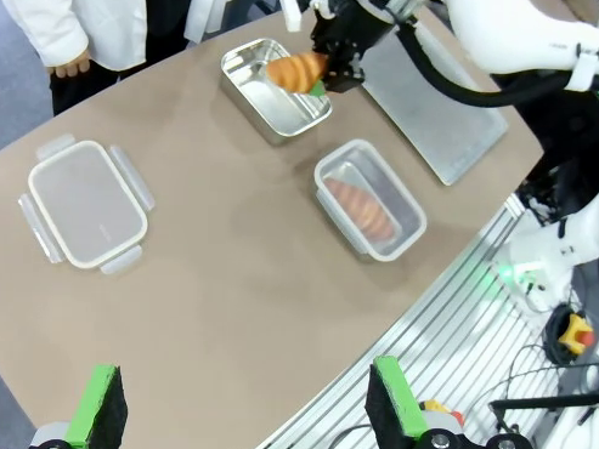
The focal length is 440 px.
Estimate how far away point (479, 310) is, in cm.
90.2
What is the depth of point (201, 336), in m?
0.616
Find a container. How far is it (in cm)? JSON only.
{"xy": [272, 101], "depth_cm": 74.5}
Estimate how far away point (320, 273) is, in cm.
68.2
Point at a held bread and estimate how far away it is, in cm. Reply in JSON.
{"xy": [294, 72], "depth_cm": 56.5}
